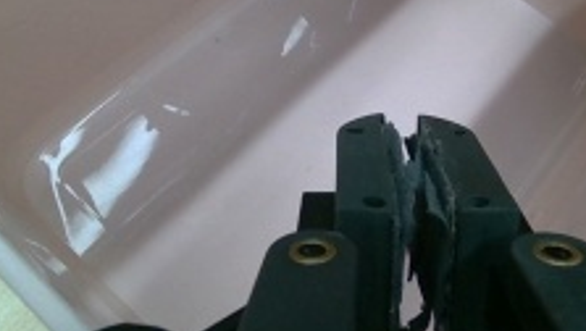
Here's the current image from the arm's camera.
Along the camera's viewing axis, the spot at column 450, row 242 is 7.9 centimetres out.
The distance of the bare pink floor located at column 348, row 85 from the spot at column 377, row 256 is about 15.2 centimetres.
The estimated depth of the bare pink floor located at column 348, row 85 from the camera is 22.6 centimetres.
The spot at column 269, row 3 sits 23.9 centimetres from the camera.
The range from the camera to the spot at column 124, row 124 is 21.3 centimetres.
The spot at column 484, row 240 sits 7.7 centimetres from the camera.
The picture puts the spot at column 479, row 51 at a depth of 23.6 centimetres.
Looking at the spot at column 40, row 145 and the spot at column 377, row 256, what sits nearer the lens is the spot at column 377, row 256.
